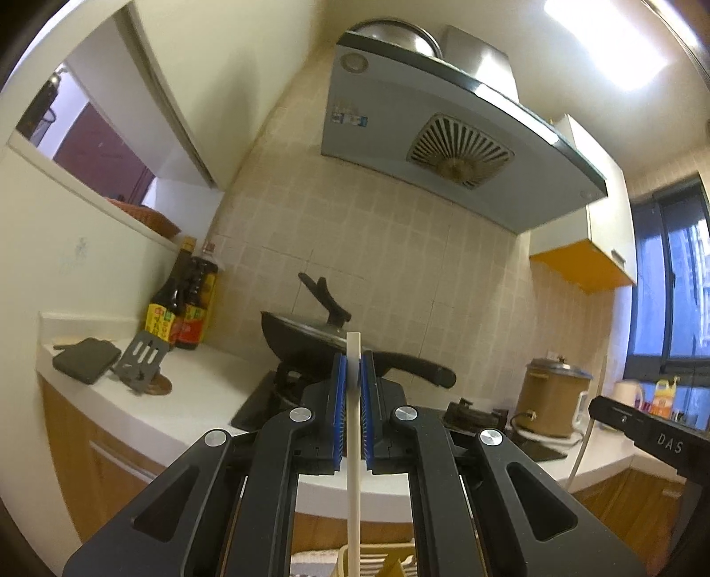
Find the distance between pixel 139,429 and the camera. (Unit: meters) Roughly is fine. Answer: 0.22m
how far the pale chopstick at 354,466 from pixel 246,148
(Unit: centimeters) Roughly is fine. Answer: 102cm
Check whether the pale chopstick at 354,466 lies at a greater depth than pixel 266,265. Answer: No
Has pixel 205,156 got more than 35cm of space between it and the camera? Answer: Yes
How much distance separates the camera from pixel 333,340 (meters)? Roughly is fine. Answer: 0.45m
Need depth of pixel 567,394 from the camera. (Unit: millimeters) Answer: 620mm
